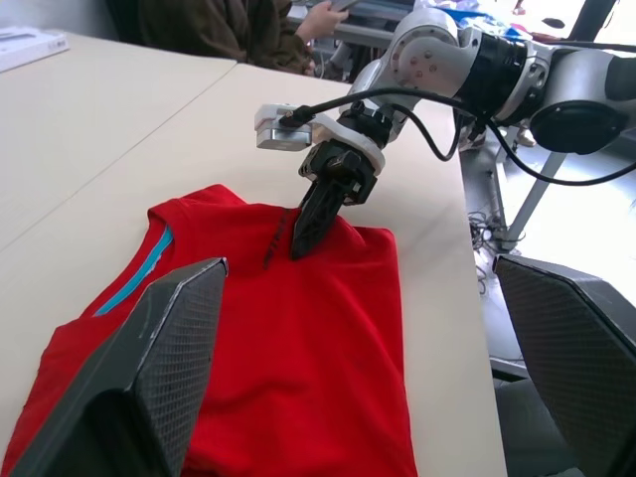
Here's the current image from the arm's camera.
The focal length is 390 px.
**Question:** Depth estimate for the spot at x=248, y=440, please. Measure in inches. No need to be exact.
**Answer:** 9

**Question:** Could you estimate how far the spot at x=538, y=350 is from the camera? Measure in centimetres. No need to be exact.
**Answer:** 8

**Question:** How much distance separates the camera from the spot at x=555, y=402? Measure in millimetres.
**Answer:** 75

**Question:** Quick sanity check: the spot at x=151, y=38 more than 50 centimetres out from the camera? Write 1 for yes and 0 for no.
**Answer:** 1

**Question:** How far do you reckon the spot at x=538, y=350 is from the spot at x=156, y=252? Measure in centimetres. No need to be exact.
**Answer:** 31

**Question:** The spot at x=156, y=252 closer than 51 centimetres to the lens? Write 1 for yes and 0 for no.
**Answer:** 1

